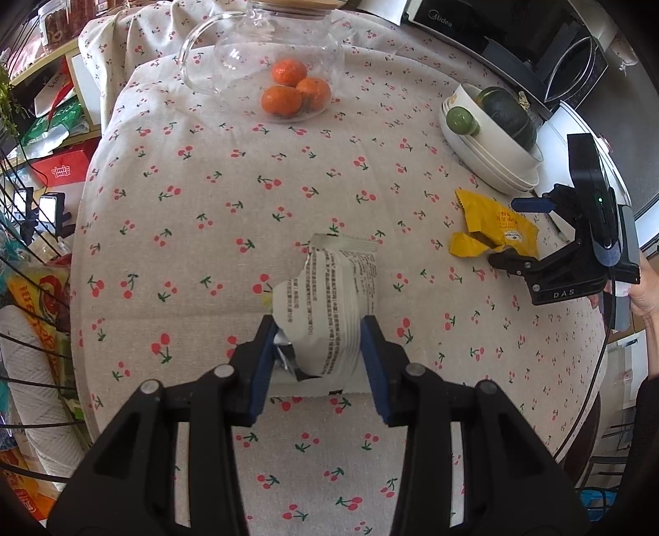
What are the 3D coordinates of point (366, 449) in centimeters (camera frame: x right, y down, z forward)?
(3.0, 11.8, 12.3)

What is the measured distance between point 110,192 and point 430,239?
0.270 metres

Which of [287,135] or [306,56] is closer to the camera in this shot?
[287,135]

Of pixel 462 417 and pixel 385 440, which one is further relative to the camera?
pixel 385 440

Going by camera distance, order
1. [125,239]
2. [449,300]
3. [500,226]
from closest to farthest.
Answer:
[125,239] < [449,300] < [500,226]

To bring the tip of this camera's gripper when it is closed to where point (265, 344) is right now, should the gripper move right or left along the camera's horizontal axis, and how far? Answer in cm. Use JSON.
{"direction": "left", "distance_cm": 2.1}

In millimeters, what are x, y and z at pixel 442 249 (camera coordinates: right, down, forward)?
(107, -8, 200)

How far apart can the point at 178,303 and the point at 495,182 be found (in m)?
0.339

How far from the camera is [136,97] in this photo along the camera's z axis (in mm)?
190

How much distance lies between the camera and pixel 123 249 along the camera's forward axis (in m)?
0.135

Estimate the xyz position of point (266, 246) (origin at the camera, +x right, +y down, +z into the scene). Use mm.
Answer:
(-34, -8, 163)

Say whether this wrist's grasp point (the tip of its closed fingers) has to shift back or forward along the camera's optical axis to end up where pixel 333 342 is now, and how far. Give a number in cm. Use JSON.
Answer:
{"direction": "back", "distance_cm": 1.9}

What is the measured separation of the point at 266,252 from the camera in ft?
0.529

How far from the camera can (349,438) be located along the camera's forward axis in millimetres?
124

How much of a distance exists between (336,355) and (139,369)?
4.51 inches

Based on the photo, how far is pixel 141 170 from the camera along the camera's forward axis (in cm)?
16.2

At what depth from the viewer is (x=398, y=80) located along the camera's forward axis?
0.313 meters

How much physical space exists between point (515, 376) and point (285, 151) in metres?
0.300

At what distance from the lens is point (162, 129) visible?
0.183m

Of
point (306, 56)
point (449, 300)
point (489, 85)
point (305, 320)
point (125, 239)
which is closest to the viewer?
point (305, 320)

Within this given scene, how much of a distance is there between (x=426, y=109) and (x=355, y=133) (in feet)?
0.576

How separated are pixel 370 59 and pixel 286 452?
1.430ft

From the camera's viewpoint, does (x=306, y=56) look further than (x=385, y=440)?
Yes

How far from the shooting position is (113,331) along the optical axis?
0.372ft

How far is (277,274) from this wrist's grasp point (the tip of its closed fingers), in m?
0.045

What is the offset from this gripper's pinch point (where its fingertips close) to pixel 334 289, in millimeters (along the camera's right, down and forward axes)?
(8, -20, -6)

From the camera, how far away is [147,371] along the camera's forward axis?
0.112 metres
